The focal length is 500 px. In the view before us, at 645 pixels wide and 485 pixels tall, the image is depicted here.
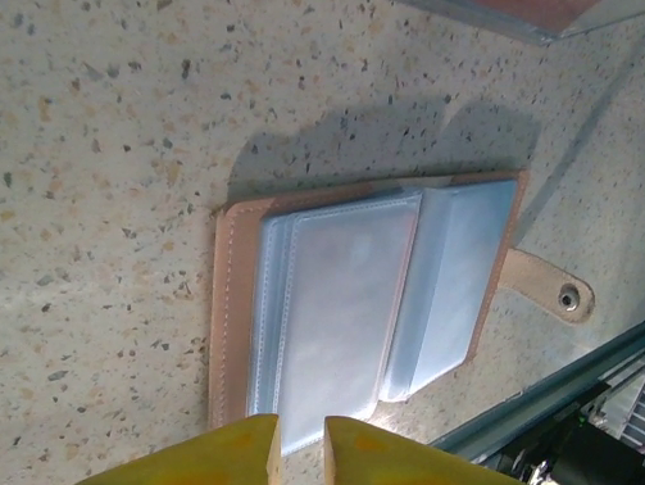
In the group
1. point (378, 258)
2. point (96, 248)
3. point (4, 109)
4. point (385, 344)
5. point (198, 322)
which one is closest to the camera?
point (4, 109)

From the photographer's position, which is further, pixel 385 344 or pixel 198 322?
pixel 385 344

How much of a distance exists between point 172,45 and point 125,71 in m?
0.01

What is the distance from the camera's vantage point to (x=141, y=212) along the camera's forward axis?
0.12 meters

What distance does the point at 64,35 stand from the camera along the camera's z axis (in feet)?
0.32

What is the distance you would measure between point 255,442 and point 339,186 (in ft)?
0.32

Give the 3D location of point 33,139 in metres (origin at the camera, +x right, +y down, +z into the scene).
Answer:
(-0.060, -0.021, 0.100)

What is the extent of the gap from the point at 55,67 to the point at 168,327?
7.3 centimetres

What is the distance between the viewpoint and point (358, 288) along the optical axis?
0.558 ft

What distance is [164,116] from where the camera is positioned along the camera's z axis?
117 mm

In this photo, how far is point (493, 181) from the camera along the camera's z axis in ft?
0.69

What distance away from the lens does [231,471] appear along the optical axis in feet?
0.22

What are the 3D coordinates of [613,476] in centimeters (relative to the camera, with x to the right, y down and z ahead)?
(23.4, 18.8, 40.5)

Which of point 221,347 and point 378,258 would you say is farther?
point 378,258

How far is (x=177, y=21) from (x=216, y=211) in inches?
1.89

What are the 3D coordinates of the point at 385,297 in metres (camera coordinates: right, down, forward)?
(0.023, 0.020, 0.182)

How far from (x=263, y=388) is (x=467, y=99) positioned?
0.13 metres

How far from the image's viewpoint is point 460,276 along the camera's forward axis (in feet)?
0.71

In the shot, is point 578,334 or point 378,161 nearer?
point 378,161

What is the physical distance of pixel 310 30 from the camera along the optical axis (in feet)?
0.45

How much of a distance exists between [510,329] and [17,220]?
0.28m

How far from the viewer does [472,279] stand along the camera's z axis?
0.22m

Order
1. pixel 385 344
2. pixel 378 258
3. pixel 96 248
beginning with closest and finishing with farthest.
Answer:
1. pixel 96 248
2. pixel 378 258
3. pixel 385 344
